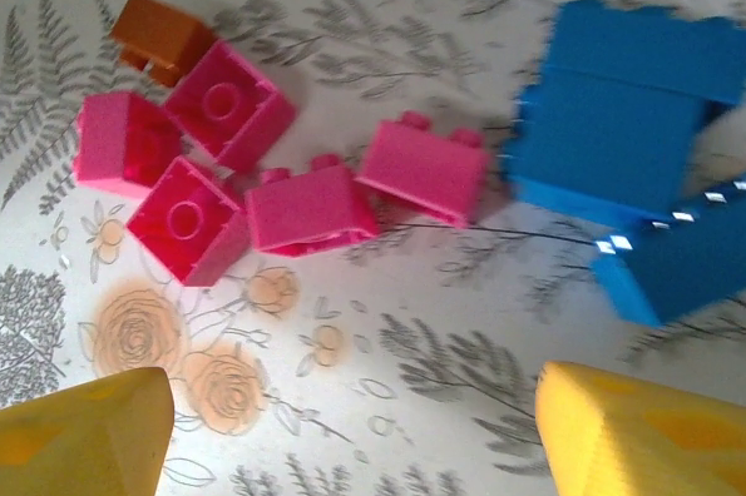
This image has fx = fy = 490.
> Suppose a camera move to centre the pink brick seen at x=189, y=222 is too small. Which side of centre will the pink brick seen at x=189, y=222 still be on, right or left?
left
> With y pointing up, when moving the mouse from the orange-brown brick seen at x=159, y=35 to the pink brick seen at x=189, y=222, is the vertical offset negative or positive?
negative
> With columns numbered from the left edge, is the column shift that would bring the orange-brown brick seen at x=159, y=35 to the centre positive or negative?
positive
